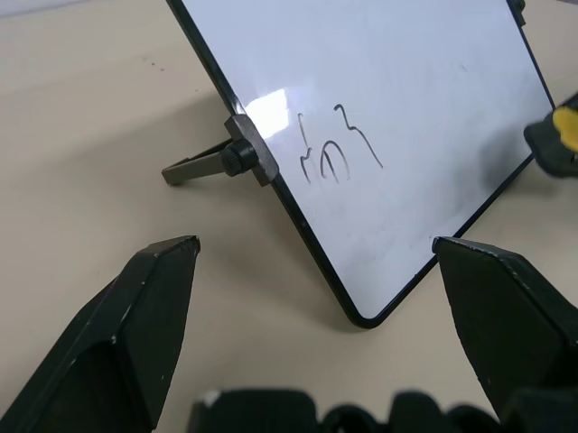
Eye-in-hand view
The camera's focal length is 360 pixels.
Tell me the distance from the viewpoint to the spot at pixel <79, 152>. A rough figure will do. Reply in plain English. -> Roughly 232 millimeters from the viewpoint.
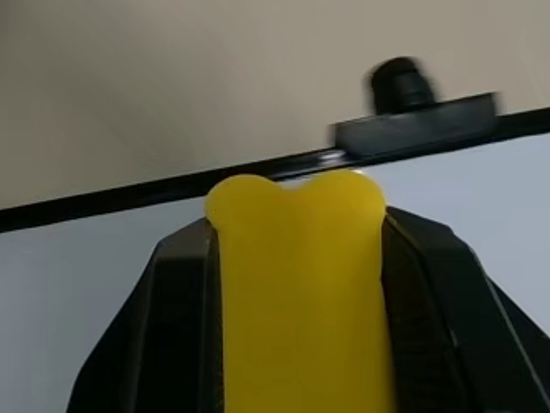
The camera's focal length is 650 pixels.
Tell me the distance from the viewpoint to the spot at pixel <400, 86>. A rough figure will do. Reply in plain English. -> Roughly 122 millimeters from the viewpoint.
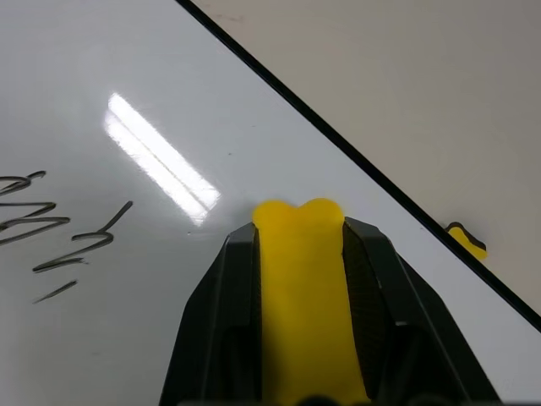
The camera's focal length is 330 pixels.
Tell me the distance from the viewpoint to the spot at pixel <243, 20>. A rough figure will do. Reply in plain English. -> Roughly 140 millimeters from the viewpoint.
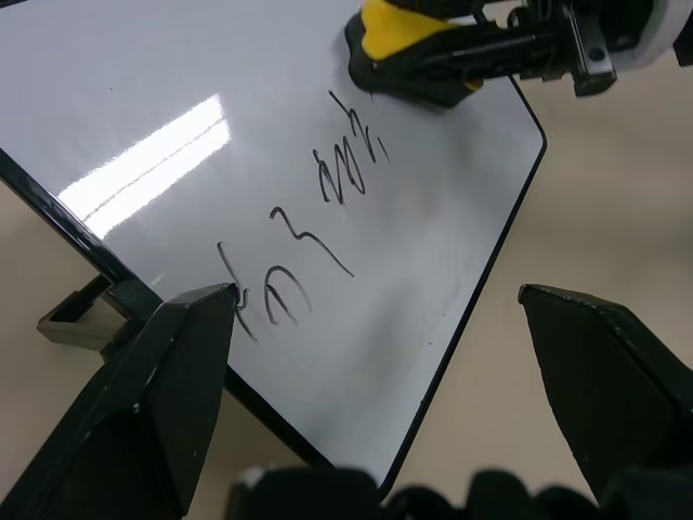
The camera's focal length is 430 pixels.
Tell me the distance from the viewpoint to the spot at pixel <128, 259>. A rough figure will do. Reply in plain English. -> Roughly 115 millimeters from the viewpoint.
